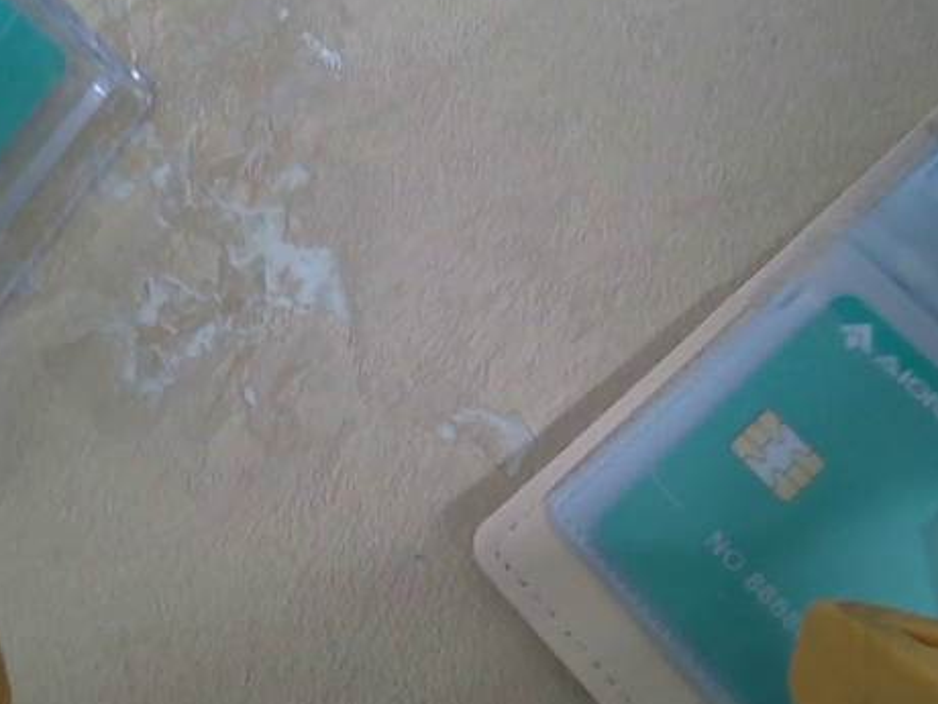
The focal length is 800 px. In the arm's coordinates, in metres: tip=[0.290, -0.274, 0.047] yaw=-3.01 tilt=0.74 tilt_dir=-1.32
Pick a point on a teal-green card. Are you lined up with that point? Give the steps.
Teal-green card: pixel (843, 476)
Going straight down, the gripper lands at: (410, 630)
Offset right in the image ≈ 0.062 m
Offset up in the image ≈ 0.022 m
Image right, in the arm's axes = (cos(yaw), sin(yaw)) = (cos(-3.01), sin(-3.01)) = (-0.991, -0.131)
Image up, in the arm's axes = (-sin(yaw), cos(yaw)) = (0.131, -0.991)
Move = offset right * image right + offset up * image up = 0.062 * (-0.991, -0.131) + 0.022 * (0.131, -0.991) = (-0.059, -0.030) m
Goal = tip + move = (0.290, -0.274) + (-0.059, -0.030) = (0.231, -0.304) m
Length of the move = sqrt((-0.059)^2 + (-0.030)^2) = 0.066 m
Lined up (within 0.02 m)? 0.066 >= 0.02, so no
